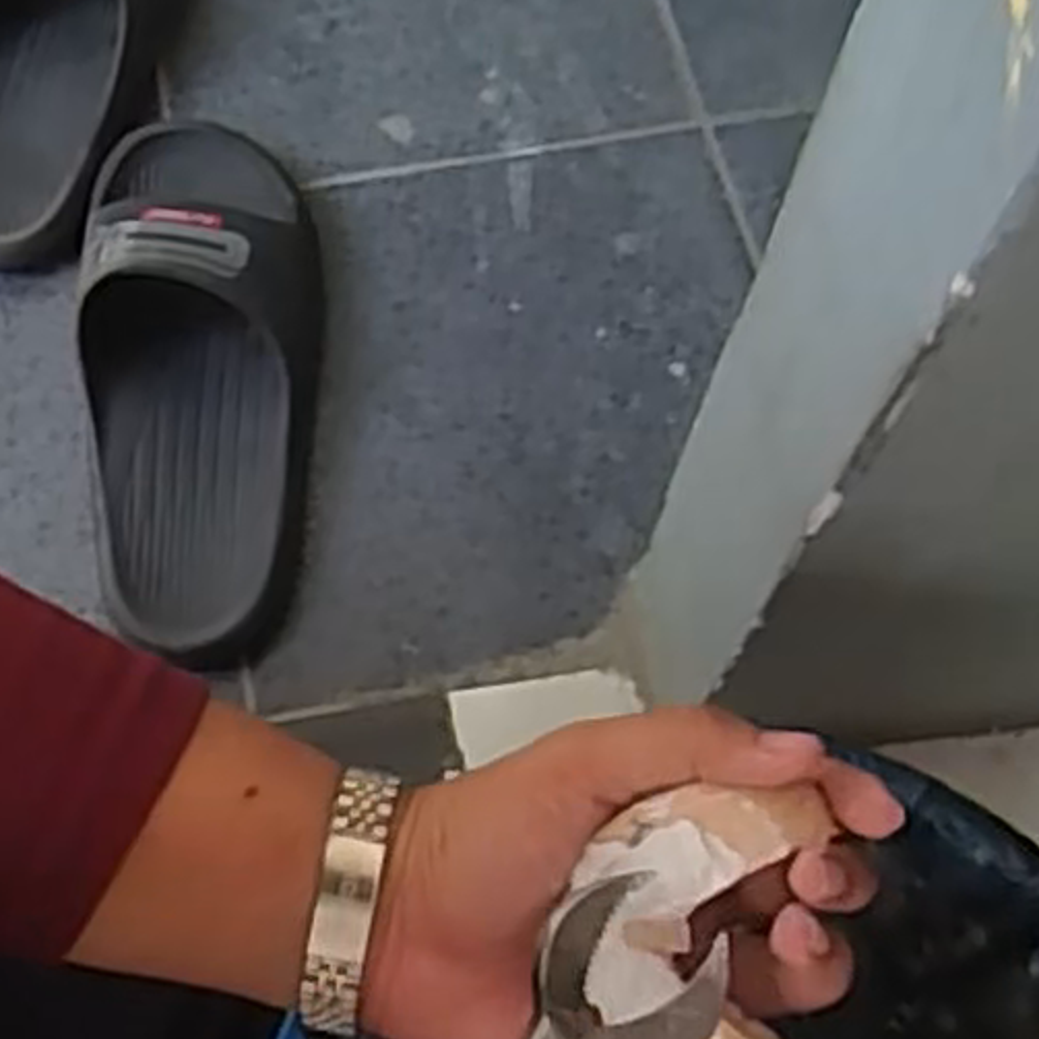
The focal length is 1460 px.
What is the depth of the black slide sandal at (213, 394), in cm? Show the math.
Edges: (200, 120), (200, 671)
Real size ≈ 26.9 cm
Size in pixels = 671 − 120 = 551 px
Depth = focal length × real size ÷ size in pixels = 1460 × 26.9 ÷ 551 = 71.3 cm
